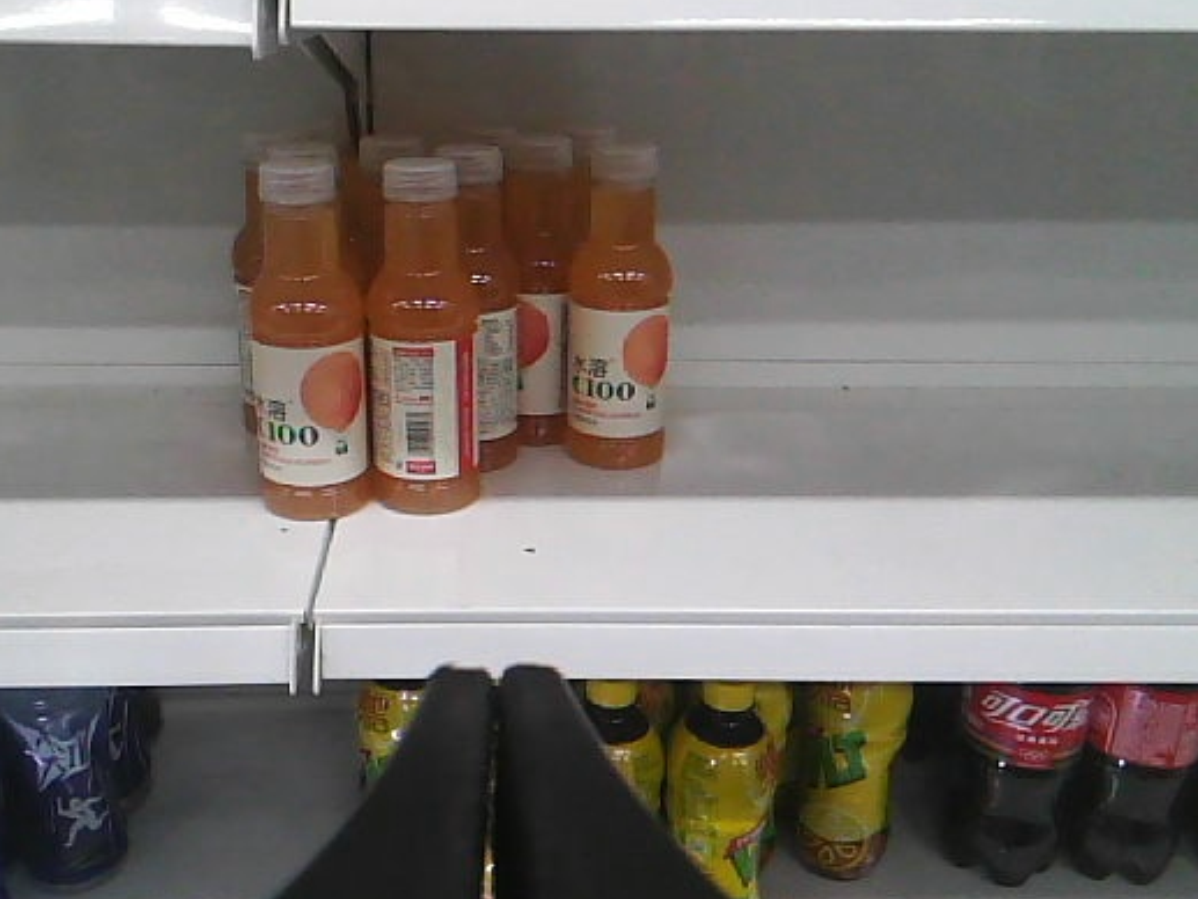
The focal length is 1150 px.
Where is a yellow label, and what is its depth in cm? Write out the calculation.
Position in the image: (851, 719)
Opposite edges: (799, 773), (889, 782)
Apparent span = sqrt((889 - 799)^2 + (782 - 773)^2) = 90 px
True span: about 6.0 cm
Depth = focal length * true span / apparent span = 1150 * 6.0 / 90 = 76.7 cm
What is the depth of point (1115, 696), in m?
0.76
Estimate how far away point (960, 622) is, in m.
0.57
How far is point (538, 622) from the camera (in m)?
0.57
